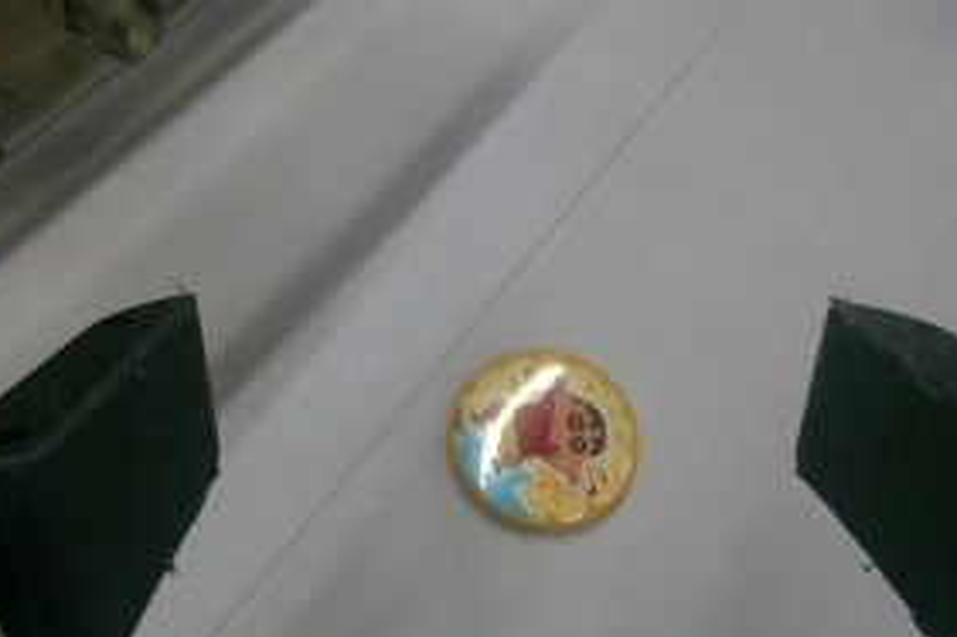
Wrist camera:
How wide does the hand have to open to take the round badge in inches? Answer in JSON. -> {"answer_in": 1.7}
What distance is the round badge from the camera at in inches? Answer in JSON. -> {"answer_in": 6.7}
